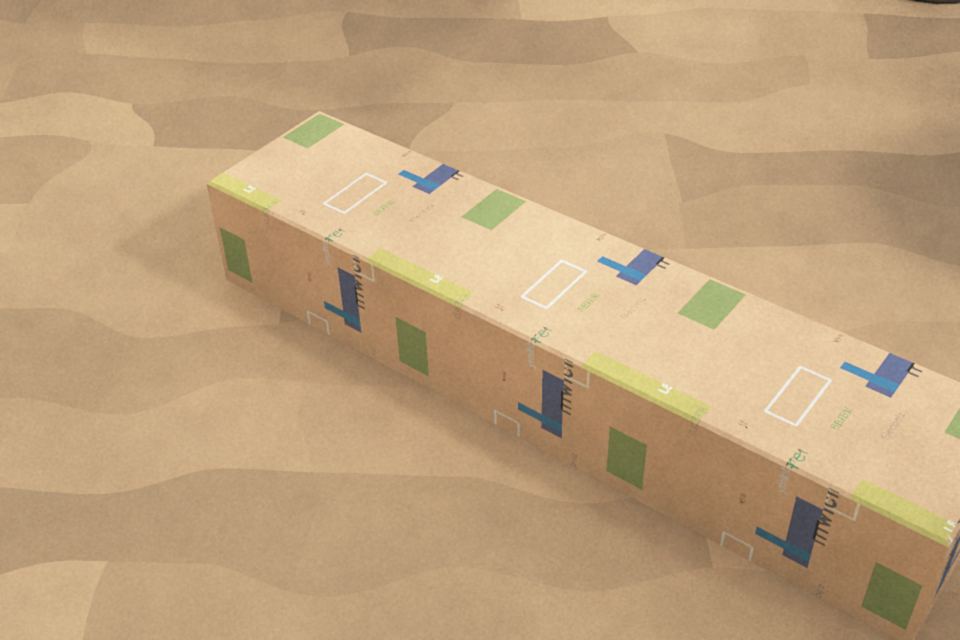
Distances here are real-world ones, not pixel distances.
What is the Euclidean distance between the spot at pixel (720, 578) and the spot at pixel (196, 203)? A rough figure will do. ~199mm
What is the Euclidean distance between the spot at pixel (932, 178) and the spot at pixel (163, 262)? A rough figure will do. ~235mm
What is the Euclidean distance between the spot at pixel (472, 330) and the spot at pixel (515, 557)? A rough figure will do. ~53mm
Estimate the extra distance from the camera to the spot at pixel (196, 203) compared with the spot at pixel (472, 330). A rough figure will do. ~89mm
